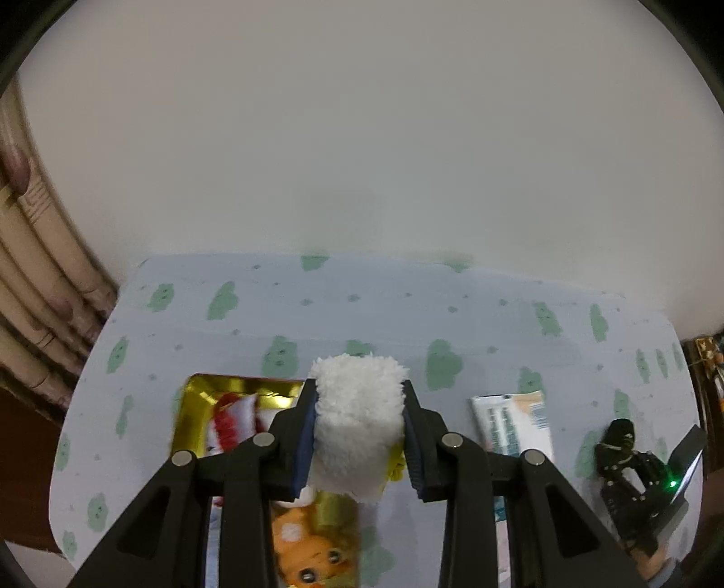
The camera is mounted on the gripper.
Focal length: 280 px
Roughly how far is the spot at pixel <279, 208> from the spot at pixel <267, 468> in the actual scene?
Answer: In the real scene, the spot at pixel <279, 208> and the spot at pixel <267, 468> are separated by 0.341 m, point to point.
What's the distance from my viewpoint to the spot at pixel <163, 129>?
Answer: Seen from the camera, the spot at pixel <163, 129> lies at a depth of 0.238 m.
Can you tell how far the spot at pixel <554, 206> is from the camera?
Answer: The spot at pixel <554, 206> appears at a camera distance of 0.278 m.
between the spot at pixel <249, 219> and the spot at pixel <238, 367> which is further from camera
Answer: Of the spot at pixel <249, 219> and the spot at pixel <238, 367>, the more remote from the camera is the spot at pixel <249, 219>.
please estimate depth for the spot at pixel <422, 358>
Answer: The camera is separated from the spot at pixel <422, 358> by 0.310 m.
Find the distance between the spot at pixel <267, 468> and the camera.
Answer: The spot at pixel <267, 468> sits 0.068 m from the camera.
